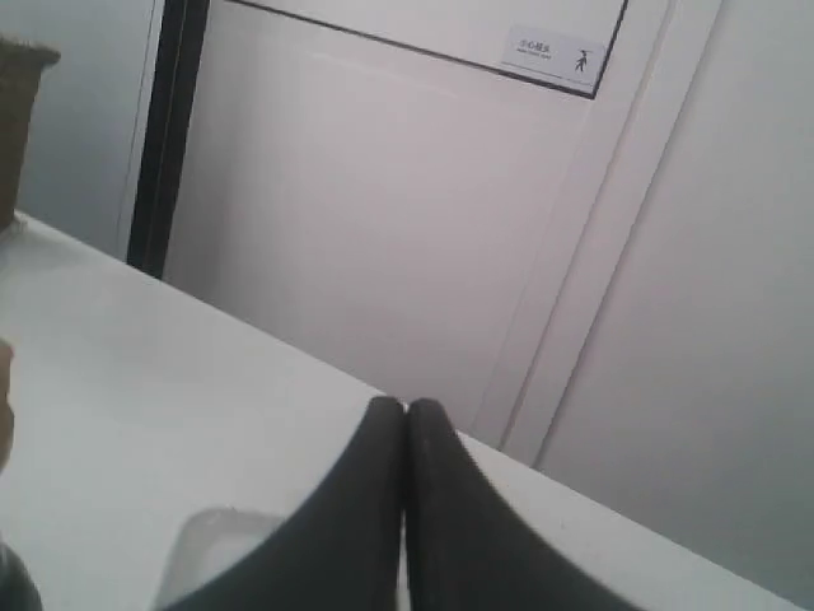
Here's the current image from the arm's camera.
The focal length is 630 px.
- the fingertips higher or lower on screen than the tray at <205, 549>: higher
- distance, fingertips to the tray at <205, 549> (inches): 14.2
